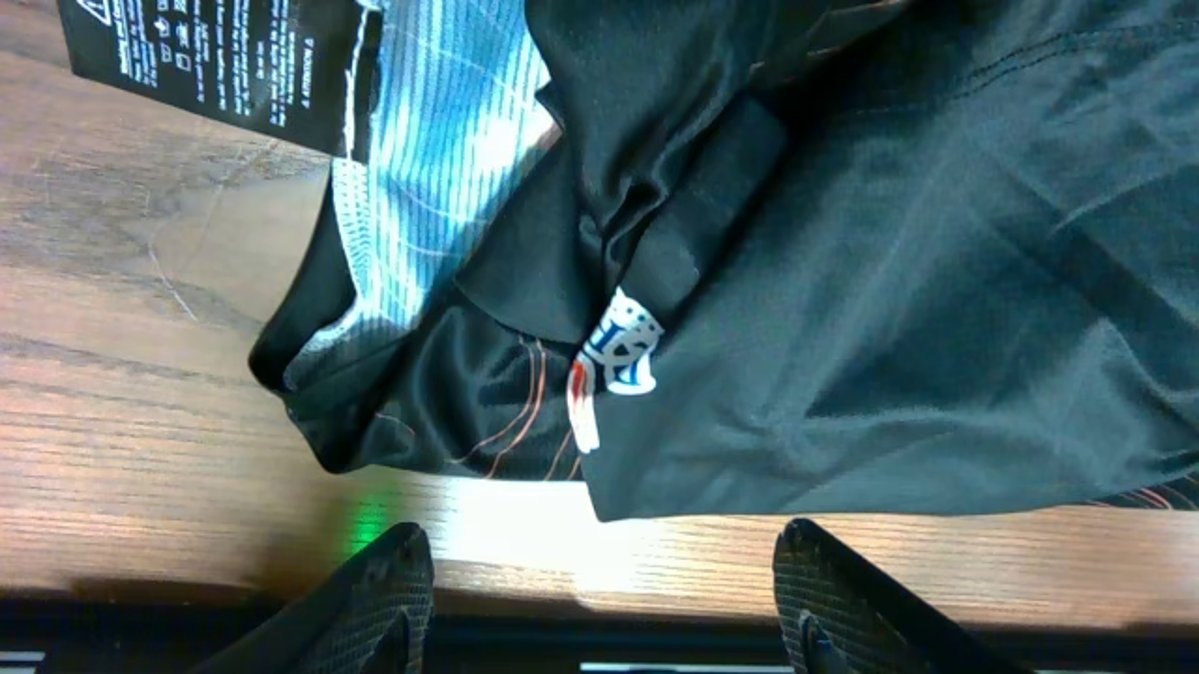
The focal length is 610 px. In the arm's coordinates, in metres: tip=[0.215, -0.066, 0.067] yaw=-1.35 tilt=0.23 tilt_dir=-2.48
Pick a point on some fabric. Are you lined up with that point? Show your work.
Fabric: at (868, 190)
Where the gripper would land: (573, 295)
Offset right in the image: about 0.068 m
Offset up in the image: about 0.027 m
Image right, in the arm's axes = (cos(yaw), sin(yaw)) = (cos(-1.35), sin(-1.35)) = (0.219, -0.976)
Image up, in the arm's axes = (-sin(yaw), cos(yaw)) = (0.976, 0.219)
Move = offset right * image right + offset up * image up = 0.068 * (0.219, -0.976) + 0.027 * (0.976, 0.219) = (0.041, -0.060) m
New position = tip + move = (0.215, -0.066) + (0.041, -0.060) = (0.256, -0.126) m
Length of the move = sqrt(0.041^2 + (-0.060)^2) = 0.073 m
Lined up (within 0.02 m)? 0.073 >= 0.02, so no
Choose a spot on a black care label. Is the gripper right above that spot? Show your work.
Black care label: at (248, 62)
Where the gripper would land: (573, 295)
Offset right in the image: about -0.064 m
Offset up in the image: about 0.054 m
Image right, in the arm's axes = (cos(yaw), sin(yaw)) = (cos(-1.35), sin(-1.35)) = (0.219, -0.976)
Image up, in the arm's axes = (-sin(yaw), cos(yaw)) = (0.976, 0.219)
Move = offset right * image right + offset up * image up = -0.064 * (0.219, -0.976) + 0.054 * (0.976, 0.219) = (0.039, 0.074) m
New position = tip + move = (0.215, -0.066) + (0.039, 0.074) = (0.254, 0.008) m
Length of the move = sqrt(0.039^2 + 0.074^2) = 0.084 m
Lined up (within 0.02 m)? 0.084 >= 0.02, so no
